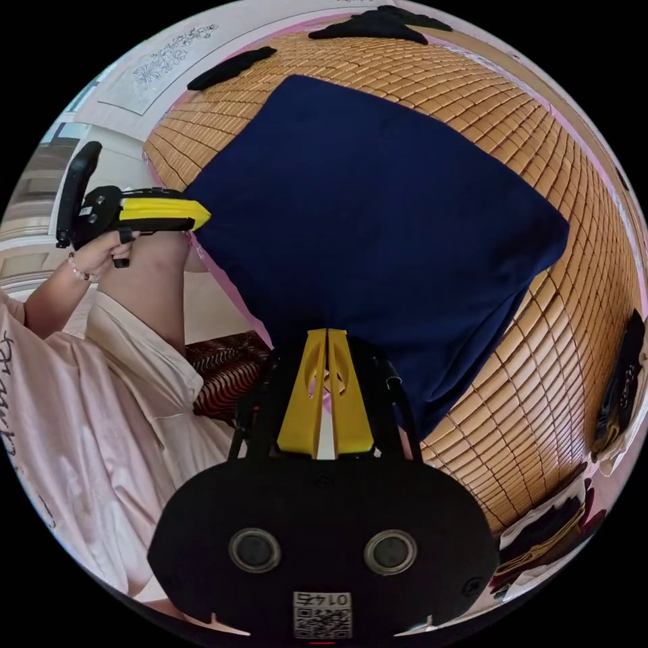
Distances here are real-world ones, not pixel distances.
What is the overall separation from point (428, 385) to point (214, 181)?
0.359 meters

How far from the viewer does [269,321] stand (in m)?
0.198

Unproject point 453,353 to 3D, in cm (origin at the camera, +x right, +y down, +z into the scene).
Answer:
(11.7, 2.2, 14.5)

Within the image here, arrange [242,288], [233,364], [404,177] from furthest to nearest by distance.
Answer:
[233,364] → [242,288] → [404,177]

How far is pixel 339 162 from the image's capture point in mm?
150

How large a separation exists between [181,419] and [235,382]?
0.516ft

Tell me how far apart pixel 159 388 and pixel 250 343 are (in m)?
0.317

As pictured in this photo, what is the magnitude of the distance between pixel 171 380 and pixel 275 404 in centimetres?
28.2

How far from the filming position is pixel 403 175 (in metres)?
0.136

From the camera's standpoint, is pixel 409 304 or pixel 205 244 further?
pixel 205 244

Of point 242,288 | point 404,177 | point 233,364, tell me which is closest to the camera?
point 404,177

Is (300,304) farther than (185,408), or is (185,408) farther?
(185,408)

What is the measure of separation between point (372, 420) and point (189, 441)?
278 millimetres

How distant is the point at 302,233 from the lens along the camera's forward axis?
17.4cm

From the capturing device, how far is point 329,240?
0.168 m

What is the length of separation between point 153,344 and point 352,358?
310 mm

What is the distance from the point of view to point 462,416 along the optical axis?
159 mm

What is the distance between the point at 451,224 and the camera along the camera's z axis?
13.3 centimetres

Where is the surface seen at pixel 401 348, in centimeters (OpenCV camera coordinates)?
(7.1, 1.8, 16.0)

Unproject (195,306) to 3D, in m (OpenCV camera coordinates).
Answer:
(-0.740, -0.129, 0.959)

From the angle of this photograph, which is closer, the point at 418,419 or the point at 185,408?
the point at 418,419

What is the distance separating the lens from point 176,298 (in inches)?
11.48

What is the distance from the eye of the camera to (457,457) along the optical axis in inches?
6.47
